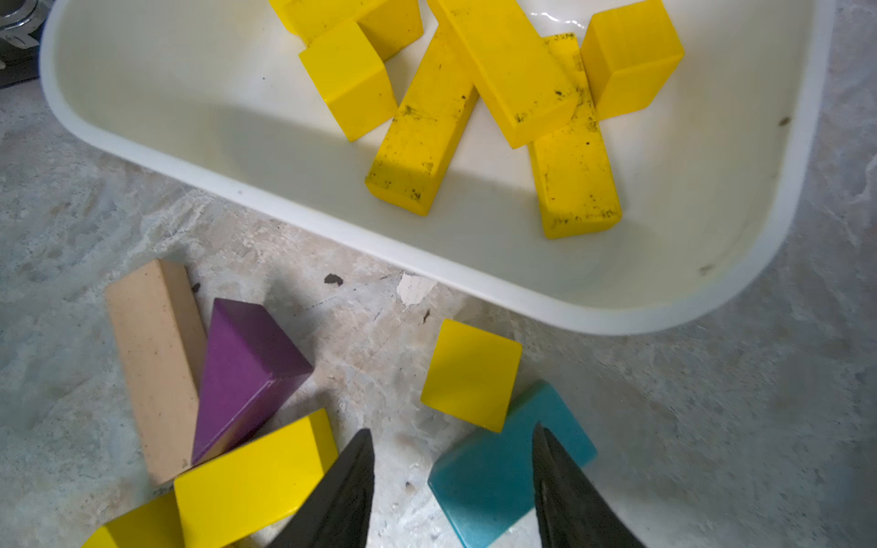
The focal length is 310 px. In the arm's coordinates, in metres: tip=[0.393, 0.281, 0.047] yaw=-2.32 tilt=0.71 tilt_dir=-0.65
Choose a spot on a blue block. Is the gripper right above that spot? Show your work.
Blue block: pixel (482, 474)
Spot straight below the gripper: (455, 418)
Gap right in the image: about 0.011 m
Gap up in the image: about -0.016 m
Image right, in the arm's axes = (cos(yaw), sin(yaw)) = (cos(-2.32), sin(-2.32)) = (-0.681, -0.732)
Image up, in the arm's axes = (-sin(yaw), cos(yaw)) = (0.732, -0.681)
Move = gap right * image right + gap up * image up = 0.011 * (-0.681, -0.732) + (-0.016) * (0.732, -0.681) = (-0.019, 0.003) m
Goal = tip + move = (0.393, 0.281) + (-0.019, 0.003) = (0.374, 0.284) m
Distance to move = sqrt((-0.019)^2 + 0.003^2) = 0.019 m
Lined up (within 0.02 m)? 0.019 < 0.02, so yes
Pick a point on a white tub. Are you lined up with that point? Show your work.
White tub: pixel (175, 82)
Spot straight below the gripper: (455, 418)
Gap right in the image: about -0.129 m
Gap up in the image: about 0.138 m
Image right, in the arm's axes = (cos(yaw), sin(yaw)) = (cos(-2.32), sin(-2.32)) = (-0.681, -0.732)
Image up, in the arm's axes = (-sin(yaw), cos(yaw)) = (0.732, -0.681)
Move = gap right * image right + gap up * image up = -0.129 * (-0.681, -0.732) + 0.138 * (0.732, -0.681) = (0.189, 0.000) m
Goal = tip + move = (0.393, 0.281) + (0.189, 0.000) = (0.582, 0.281) m
Distance to move = sqrt(0.189^2 + 0.000^2) = 0.189 m
Lined up (within 0.02 m)? 0.189 >= 0.02, so no
